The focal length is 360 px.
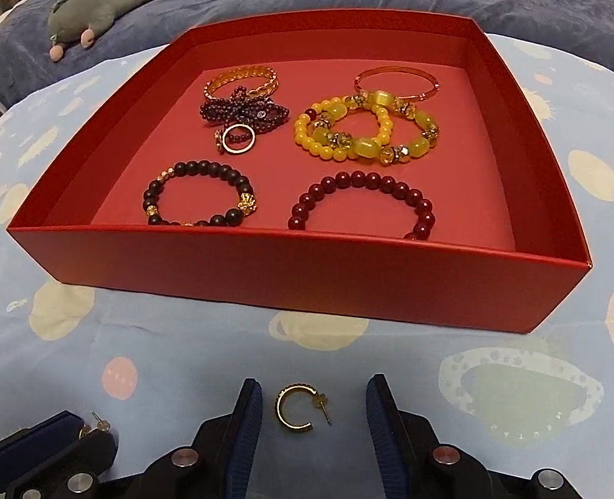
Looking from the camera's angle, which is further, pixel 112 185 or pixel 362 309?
pixel 112 185

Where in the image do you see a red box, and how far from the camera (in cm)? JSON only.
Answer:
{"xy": [288, 273], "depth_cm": 11.8}

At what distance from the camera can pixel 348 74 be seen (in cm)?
25.6

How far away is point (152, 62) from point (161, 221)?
0.147 meters

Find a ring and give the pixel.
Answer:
(237, 138)

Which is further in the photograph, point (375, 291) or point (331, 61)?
point (331, 61)

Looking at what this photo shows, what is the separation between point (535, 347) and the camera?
117 millimetres

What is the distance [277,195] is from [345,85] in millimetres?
122

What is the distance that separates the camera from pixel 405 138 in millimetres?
199

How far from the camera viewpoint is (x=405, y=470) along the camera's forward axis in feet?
0.224

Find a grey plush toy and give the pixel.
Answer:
(99, 6)

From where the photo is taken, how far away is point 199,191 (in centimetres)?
19.3

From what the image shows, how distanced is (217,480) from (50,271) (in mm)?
157

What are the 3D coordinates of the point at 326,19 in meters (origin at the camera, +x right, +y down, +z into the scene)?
(0.015, -0.190, 0.249)

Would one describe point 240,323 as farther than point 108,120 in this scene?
No

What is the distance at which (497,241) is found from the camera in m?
0.148

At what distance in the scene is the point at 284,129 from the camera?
218 millimetres

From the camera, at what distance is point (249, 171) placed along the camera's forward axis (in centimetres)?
19.7

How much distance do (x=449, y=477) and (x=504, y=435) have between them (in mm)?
57

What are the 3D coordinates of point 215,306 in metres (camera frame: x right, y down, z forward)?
(-0.039, 0.023, 0.147)
